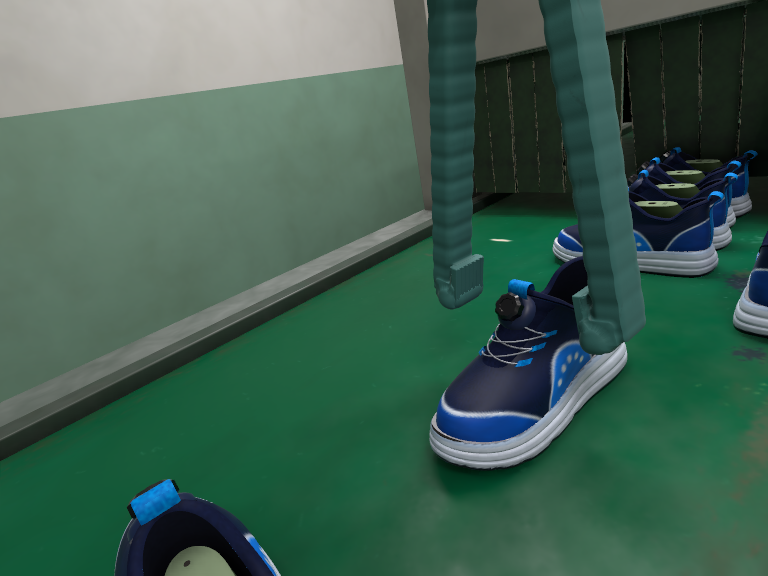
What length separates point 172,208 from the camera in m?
1.299

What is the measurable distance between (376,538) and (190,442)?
0.233 m

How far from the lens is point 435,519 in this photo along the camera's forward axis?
1.062ft

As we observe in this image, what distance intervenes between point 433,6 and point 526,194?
862 mm

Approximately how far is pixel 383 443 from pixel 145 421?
0.922 ft

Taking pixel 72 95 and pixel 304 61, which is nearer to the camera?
pixel 72 95

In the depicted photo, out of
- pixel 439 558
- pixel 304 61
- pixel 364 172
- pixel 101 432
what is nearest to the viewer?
pixel 439 558

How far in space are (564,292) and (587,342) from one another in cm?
14.2

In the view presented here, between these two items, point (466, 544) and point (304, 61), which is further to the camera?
point (304, 61)

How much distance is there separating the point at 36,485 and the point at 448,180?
477 mm

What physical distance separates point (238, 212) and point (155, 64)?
0.446 m

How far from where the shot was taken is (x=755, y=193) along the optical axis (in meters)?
0.829

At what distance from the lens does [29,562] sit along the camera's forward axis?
354mm

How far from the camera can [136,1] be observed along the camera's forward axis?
116.6 centimetres

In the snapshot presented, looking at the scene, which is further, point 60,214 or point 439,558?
point 60,214

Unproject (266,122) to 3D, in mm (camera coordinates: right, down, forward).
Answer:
(-376, -529, 1468)

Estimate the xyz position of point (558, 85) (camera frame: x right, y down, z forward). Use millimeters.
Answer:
(104, -121, 274)

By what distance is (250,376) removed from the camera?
21.81 inches

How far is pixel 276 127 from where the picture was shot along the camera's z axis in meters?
1.495

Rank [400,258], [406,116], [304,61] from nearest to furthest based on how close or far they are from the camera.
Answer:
[400,258] < [304,61] < [406,116]

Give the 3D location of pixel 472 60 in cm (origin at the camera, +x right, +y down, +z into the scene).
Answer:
(6.6, -16.9, 34.1)

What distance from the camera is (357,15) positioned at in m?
1.665

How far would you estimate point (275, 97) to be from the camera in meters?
1.478
